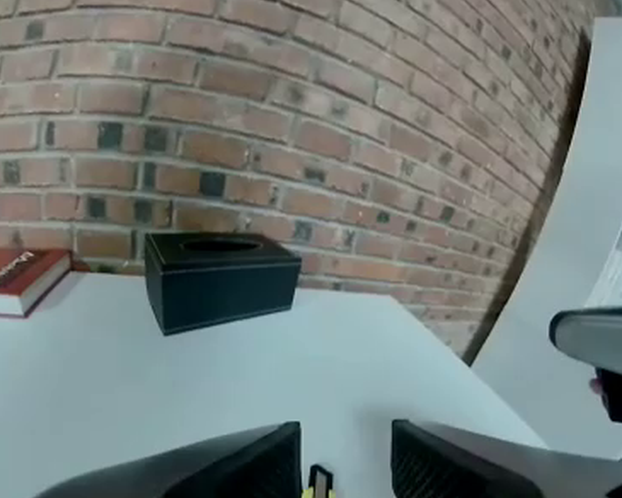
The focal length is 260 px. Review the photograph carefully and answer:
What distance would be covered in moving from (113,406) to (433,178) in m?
0.670

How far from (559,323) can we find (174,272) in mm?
338

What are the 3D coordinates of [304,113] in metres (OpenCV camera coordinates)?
(-0.015, -0.236, 0.436)

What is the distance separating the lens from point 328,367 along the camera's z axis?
0.984 ft

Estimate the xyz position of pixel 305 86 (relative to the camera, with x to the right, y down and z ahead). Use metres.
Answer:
(-0.013, -0.280, 0.421)

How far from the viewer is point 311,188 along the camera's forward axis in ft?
1.591

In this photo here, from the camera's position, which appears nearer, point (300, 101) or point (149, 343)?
point (149, 343)

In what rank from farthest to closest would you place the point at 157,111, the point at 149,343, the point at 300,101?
1. the point at 300,101
2. the point at 157,111
3. the point at 149,343

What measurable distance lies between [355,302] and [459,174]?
1.339 feet

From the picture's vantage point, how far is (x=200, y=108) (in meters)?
0.385

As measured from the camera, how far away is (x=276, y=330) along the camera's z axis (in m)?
0.358

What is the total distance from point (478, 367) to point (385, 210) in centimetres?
71.0

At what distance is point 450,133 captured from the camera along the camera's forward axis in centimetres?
53.1

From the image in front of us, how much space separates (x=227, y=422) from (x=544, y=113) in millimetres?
1074

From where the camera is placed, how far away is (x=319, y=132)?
1.493ft

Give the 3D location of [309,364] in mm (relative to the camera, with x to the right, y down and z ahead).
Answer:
(-4, 143, 300)

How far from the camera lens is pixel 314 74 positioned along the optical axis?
0.417 m

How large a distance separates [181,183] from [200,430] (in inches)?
14.52

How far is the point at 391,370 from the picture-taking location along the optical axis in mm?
314

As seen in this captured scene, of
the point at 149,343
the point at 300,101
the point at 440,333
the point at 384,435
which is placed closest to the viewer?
the point at 384,435

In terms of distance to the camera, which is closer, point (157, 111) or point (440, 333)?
point (157, 111)

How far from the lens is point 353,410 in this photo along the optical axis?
0.239 meters

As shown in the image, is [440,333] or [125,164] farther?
[440,333]
